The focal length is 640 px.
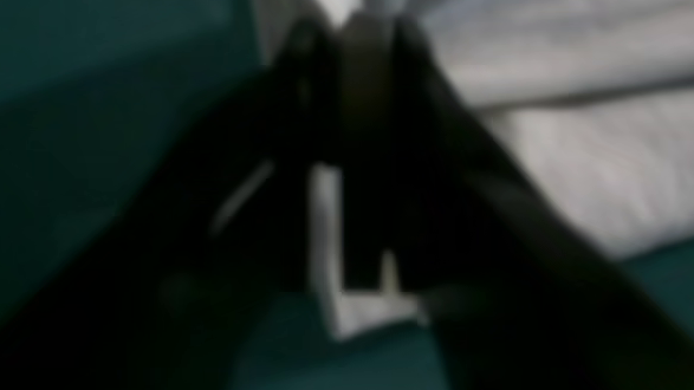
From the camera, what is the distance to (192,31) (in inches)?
5.23

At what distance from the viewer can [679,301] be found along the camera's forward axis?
0.543 ft

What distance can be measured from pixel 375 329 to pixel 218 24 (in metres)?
0.076

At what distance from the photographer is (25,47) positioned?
12.7cm

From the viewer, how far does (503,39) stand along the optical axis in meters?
0.141

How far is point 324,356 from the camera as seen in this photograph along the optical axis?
0.149 metres

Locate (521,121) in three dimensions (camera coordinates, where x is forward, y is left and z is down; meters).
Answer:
(0.146, -0.040, -0.017)

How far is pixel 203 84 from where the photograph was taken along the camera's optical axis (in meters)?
0.135

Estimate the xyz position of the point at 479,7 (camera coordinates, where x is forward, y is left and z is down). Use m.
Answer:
(0.138, -0.029, -0.042)

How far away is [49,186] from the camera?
0.132 meters

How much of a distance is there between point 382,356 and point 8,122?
0.094m

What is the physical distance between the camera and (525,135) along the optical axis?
0.146 meters

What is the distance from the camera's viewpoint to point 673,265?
163 millimetres

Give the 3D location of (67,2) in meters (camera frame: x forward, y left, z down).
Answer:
(0.128, 0.057, -0.039)
